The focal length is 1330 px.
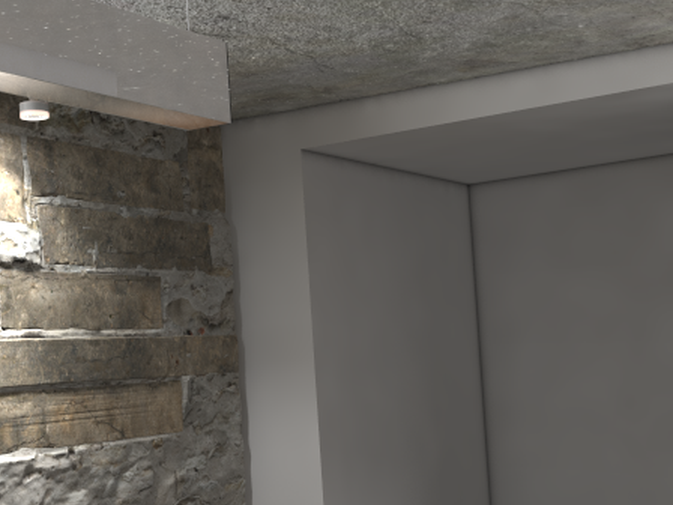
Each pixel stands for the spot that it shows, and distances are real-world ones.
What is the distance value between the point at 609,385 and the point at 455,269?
0.77 m

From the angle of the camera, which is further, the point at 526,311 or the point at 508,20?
the point at 526,311

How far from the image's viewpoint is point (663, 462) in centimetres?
518

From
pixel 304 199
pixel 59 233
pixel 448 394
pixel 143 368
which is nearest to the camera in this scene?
pixel 59 233

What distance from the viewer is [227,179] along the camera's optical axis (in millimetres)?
4603

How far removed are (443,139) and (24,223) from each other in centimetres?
149

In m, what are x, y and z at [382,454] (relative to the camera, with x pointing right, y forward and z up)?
(0.16, 4.75, -0.73)

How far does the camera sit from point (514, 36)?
3665 millimetres

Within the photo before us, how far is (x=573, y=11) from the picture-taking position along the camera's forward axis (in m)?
3.43

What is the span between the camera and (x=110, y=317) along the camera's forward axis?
3.95 metres

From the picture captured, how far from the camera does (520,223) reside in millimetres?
5520

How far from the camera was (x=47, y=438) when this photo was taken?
12.0ft

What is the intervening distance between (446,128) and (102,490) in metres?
1.56

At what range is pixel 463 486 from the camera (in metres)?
5.32

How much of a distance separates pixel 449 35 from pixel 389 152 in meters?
1.10

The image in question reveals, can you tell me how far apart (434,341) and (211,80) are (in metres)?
3.50

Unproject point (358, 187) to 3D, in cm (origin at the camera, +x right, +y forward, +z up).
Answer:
(8, 479, 23)

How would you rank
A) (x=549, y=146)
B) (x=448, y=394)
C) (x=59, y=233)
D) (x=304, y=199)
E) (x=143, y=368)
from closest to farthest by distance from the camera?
(x=59, y=233)
(x=143, y=368)
(x=304, y=199)
(x=549, y=146)
(x=448, y=394)

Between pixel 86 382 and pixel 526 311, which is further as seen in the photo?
pixel 526 311

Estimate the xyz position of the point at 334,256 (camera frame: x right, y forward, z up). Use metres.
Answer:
(-0.01, 4.59, -0.01)

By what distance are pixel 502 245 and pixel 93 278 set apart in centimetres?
217

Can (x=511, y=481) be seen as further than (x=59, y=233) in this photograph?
Yes

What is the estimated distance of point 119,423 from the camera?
3.94 meters
